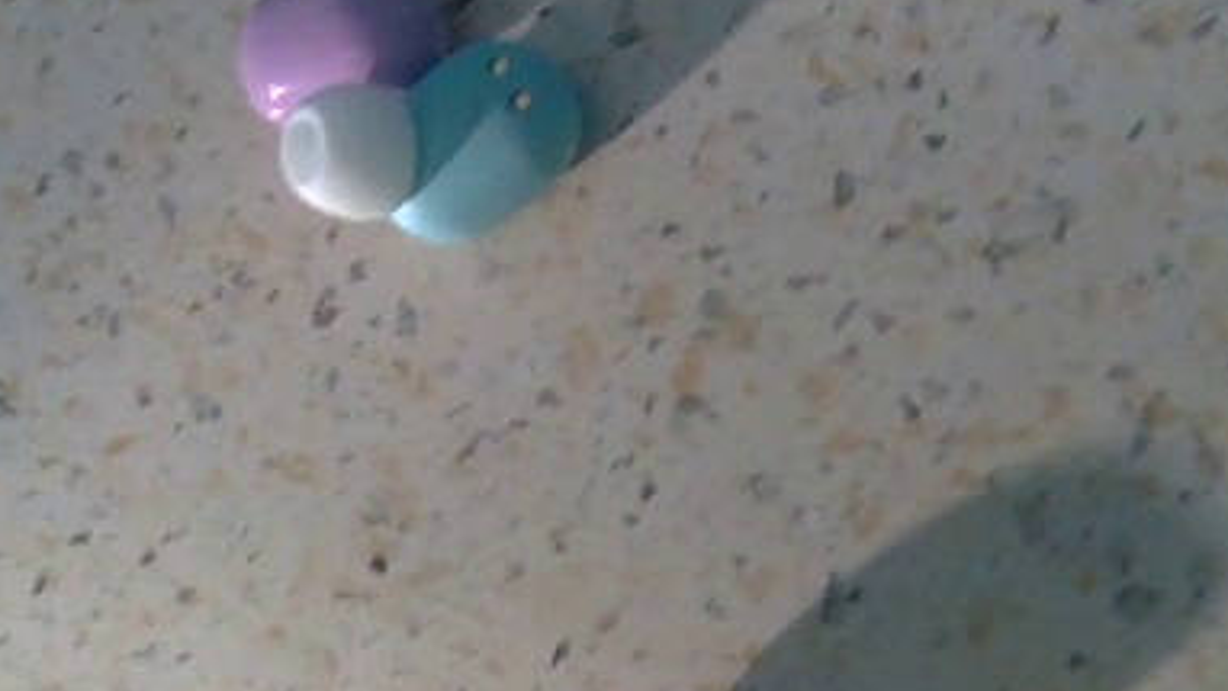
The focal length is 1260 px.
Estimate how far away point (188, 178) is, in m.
0.140
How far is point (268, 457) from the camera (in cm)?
13.8
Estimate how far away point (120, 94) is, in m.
0.143
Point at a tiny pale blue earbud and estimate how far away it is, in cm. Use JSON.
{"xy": [499, 107], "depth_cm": 11.2}
